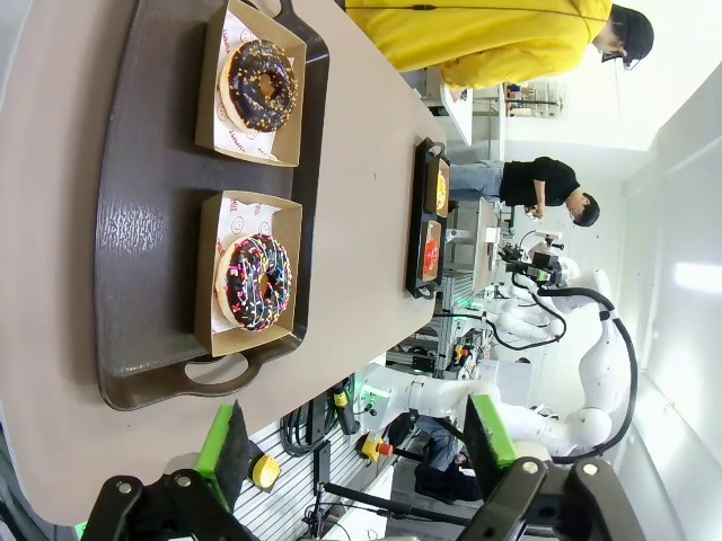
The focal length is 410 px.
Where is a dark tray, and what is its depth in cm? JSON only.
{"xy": [156, 177], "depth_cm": 29.6}
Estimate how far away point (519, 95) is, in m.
4.399
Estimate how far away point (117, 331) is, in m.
0.277
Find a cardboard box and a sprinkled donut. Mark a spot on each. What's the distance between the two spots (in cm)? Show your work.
Cardboard box: pixel (231, 340), depth ≈ 37.5 cm
Sprinkled donut: pixel (256, 256), depth ≈ 37.1 cm
Offset across the image ≈ 8.5 cm
Depth offset = 37.5 − 37.1 = 0.4 cm
Distance = √(offset across the image² + depth offset²) = √(8.5² + 0.4²) = 8.5 cm
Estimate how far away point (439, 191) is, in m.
0.983
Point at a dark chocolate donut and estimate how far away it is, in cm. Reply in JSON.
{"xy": [262, 112], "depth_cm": 34.7}
